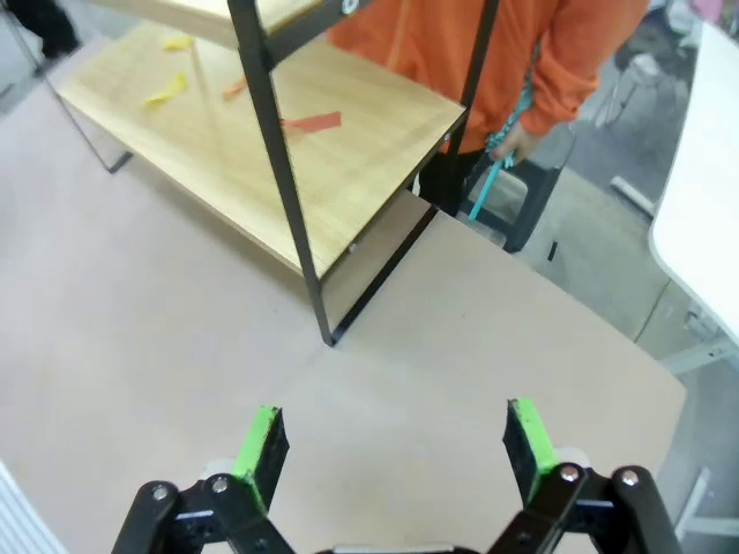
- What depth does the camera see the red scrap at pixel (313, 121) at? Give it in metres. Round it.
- about 0.31 m
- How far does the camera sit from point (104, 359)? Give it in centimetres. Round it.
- about 43 cm
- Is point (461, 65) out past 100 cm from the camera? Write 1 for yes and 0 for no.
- 0
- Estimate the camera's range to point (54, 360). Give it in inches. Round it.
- about 17 in
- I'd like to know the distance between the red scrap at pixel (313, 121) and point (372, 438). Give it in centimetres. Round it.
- about 28 cm
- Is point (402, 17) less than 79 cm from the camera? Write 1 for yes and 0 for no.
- 1
